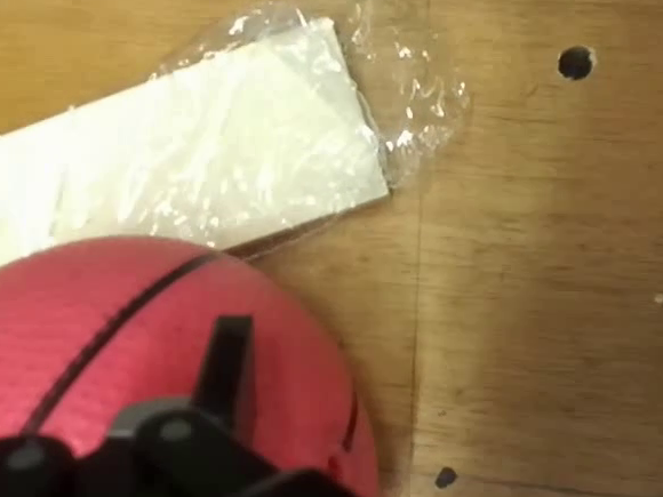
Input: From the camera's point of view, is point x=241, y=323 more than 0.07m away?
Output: yes
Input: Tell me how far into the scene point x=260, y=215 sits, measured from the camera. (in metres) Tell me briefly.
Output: In camera coordinates, point x=260, y=215 has a depth of 0.228m.
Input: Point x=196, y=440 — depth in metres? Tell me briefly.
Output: The depth of point x=196, y=440 is 0.113m.
